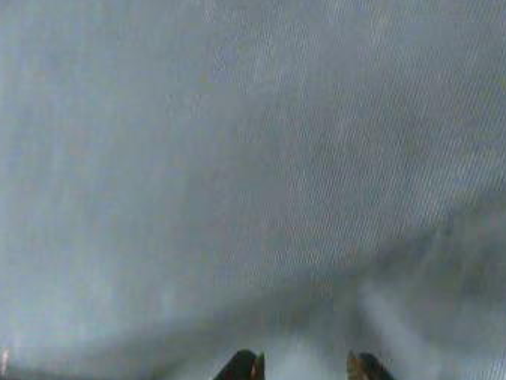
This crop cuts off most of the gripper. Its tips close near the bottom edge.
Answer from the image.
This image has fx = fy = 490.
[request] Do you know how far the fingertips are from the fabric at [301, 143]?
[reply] 6.4 centimeters
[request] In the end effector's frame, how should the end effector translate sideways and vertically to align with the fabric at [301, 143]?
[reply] left: 0.1 centimeters; up: 2.8 centimeters
